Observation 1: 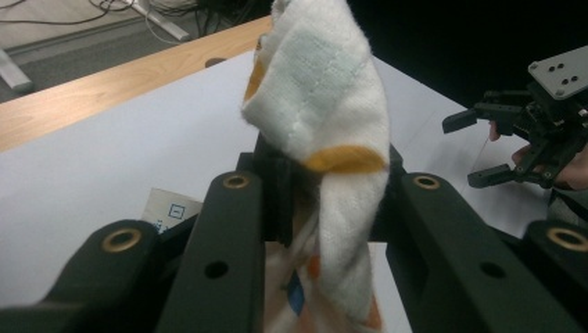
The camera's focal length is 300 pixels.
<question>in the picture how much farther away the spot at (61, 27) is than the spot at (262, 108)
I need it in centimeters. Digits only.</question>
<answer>150.9</answer>
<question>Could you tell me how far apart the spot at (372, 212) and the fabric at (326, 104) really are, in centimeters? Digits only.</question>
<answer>3.1</answer>
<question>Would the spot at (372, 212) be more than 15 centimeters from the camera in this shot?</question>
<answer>No.</answer>
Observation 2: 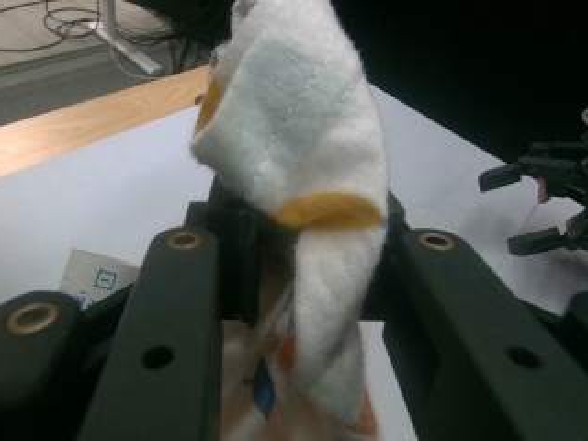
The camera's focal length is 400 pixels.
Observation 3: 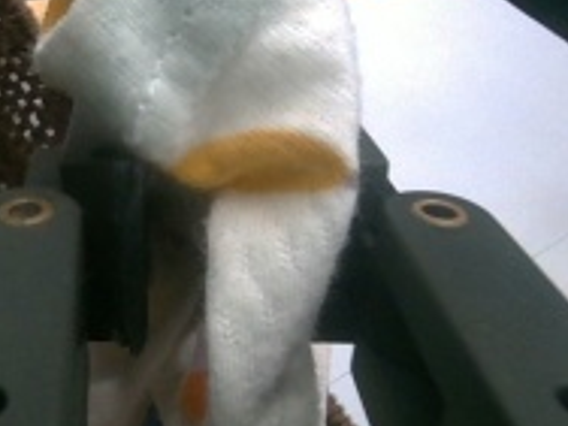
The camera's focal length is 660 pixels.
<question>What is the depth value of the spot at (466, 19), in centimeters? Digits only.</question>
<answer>72.3</answer>
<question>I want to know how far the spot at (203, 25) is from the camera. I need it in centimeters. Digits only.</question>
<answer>7.9</answer>
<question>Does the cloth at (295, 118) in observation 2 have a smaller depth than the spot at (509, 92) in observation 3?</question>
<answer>Yes.</answer>
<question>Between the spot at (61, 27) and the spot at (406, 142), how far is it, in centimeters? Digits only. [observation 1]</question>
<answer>194.9</answer>
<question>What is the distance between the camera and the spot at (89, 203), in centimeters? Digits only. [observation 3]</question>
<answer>8.2</answer>
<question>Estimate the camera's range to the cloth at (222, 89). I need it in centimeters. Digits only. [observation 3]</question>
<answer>8.1</answer>
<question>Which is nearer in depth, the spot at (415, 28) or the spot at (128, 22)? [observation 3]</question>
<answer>spot at (128, 22)</answer>
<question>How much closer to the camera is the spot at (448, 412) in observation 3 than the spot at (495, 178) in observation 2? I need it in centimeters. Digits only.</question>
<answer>37.3</answer>
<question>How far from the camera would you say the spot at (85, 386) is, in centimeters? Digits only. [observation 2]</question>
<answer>6.1</answer>
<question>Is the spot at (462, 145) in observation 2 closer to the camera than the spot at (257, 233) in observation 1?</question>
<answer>No.</answer>
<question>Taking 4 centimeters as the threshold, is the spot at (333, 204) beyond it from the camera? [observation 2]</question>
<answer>Yes.</answer>
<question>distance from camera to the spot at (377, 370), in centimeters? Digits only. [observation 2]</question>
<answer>32.0</answer>
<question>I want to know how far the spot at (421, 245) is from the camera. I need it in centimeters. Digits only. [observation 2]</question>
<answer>8.2</answer>
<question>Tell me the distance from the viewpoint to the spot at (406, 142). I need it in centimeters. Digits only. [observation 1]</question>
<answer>44.0</answer>
